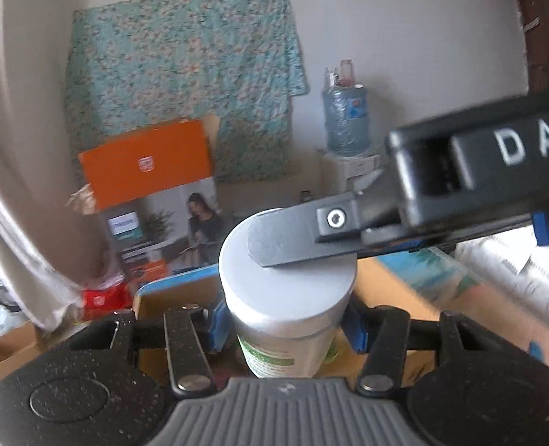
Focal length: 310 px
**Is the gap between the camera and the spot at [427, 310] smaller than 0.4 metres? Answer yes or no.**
yes

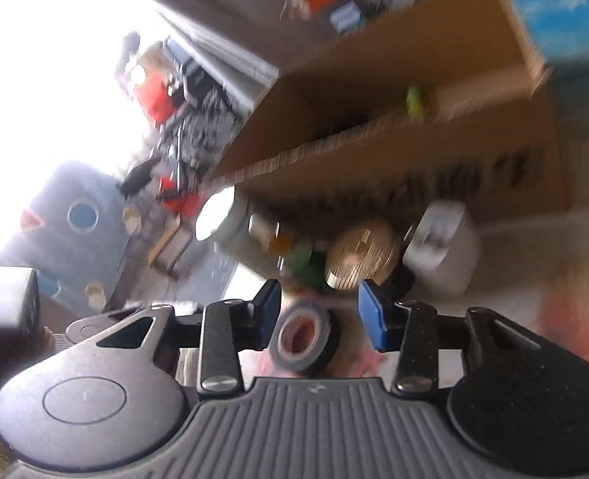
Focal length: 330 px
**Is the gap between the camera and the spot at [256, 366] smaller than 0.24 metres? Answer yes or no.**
no

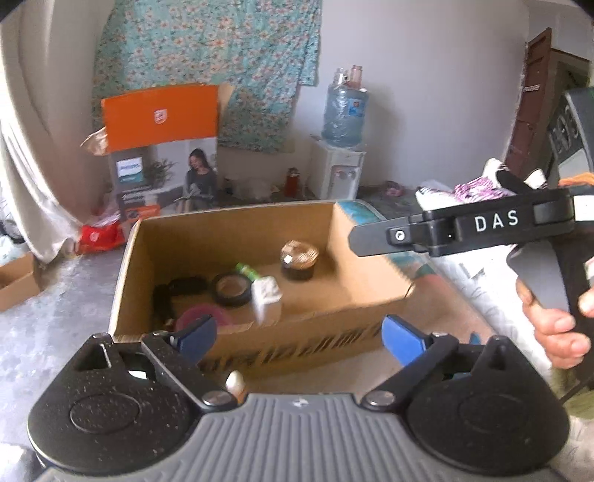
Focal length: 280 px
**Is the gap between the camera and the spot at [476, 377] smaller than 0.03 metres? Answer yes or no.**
no

